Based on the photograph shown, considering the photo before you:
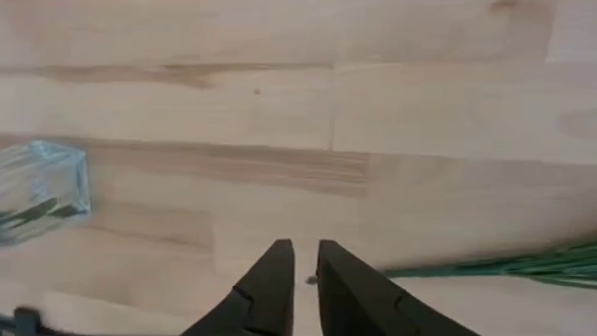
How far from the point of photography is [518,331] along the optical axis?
23.8cm

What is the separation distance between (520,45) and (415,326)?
6.97 inches

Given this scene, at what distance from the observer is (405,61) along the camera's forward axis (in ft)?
0.675

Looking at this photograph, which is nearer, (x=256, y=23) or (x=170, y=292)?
(x=256, y=23)

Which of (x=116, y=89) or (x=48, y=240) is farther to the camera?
(x=48, y=240)

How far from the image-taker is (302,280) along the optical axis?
260 mm

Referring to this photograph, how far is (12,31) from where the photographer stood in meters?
0.254

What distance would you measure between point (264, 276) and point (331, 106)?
0.512ft

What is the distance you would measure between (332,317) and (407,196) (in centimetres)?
15.0

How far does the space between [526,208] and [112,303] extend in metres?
0.306

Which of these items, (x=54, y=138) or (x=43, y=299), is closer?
(x=54, y=138)

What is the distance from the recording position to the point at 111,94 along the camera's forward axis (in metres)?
0.251

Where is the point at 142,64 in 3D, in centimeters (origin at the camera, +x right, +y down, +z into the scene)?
(-9.7, -6.4, 23.9)

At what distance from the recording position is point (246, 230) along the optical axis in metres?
0.259

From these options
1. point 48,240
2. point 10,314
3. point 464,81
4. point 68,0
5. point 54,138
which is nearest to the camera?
point 464,81

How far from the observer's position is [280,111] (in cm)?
22.8

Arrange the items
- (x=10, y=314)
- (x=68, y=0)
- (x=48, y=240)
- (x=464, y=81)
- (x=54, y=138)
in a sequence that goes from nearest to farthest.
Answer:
(x=464, y=81), (x=68, y=0), (x=54, y=138), (x=48, y=240), (x=10, y=314)

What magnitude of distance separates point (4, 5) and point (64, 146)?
98 mm

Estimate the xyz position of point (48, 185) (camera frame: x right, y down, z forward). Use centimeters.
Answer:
(-16.9, 1.1, 25.0)

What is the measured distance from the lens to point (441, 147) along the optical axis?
0.215 m

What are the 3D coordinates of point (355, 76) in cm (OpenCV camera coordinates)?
(3.0, -4.8, 21.3)

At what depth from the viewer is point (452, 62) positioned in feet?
0.660

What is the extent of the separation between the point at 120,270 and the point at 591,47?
1.063ft
